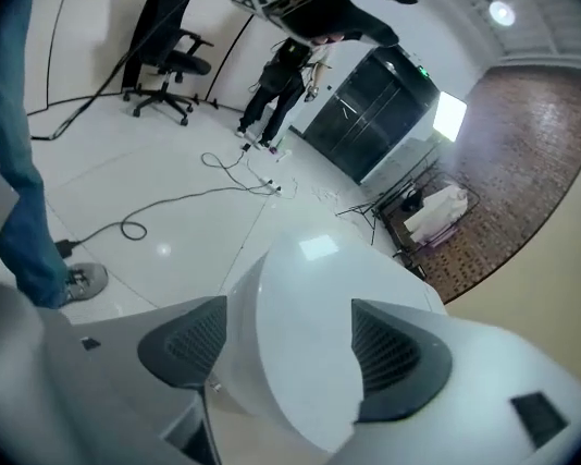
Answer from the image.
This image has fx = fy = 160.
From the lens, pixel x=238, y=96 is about 183.8 centimetres away.
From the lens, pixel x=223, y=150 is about 118.0 centimetres away.
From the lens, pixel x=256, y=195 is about 107.4 centimetres away.
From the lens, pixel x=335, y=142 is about 359.1 centimetres away.
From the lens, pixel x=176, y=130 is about 97.9 centimetres away.
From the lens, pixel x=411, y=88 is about 245.6 centimetres away.
